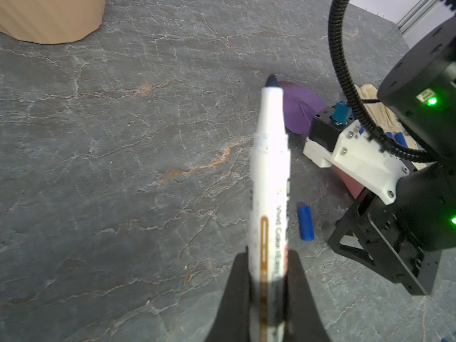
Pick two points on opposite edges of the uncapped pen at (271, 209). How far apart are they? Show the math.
Physical size ≈ 1.1 cm
Edges: (251, 209), (286, 209)
Size in pixels = 286 - 251 = 35 px
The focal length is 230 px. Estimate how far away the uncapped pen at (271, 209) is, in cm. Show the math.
Depth = focal length × physical size / size in pixels = 230 × 1.1 / 35 = 7.2 cm
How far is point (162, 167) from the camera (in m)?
0.229
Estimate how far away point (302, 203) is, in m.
0.277
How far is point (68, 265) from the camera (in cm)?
16.9
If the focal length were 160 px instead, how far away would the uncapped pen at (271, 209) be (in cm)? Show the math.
Depth = focal length × physical size / size in pixels = 160 × 1.1 / 35 = 5.0 cm
